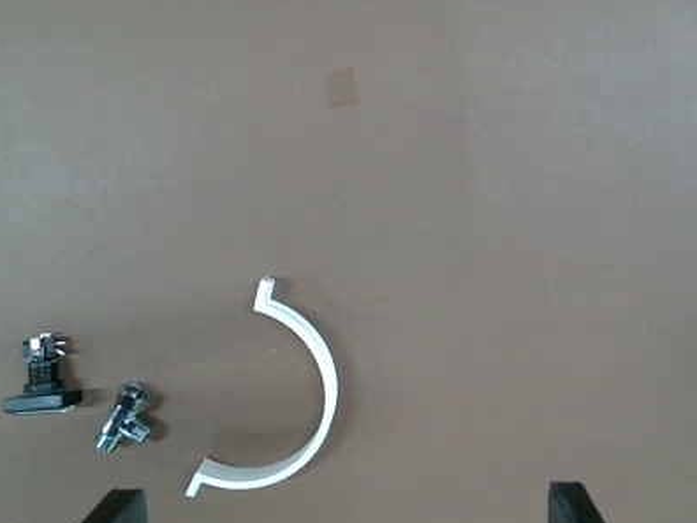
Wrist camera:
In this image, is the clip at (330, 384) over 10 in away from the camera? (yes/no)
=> Yes.
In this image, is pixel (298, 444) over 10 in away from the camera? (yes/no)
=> Yes.
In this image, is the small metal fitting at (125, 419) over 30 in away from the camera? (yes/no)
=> No.
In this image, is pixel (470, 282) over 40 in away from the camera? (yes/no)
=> No.
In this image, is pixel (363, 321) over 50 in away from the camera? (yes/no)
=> No.
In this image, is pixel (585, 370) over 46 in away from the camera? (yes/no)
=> No.
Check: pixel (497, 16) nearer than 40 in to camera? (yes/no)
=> Yes.
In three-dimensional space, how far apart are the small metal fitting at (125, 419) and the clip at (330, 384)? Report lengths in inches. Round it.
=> About 7 in apart.
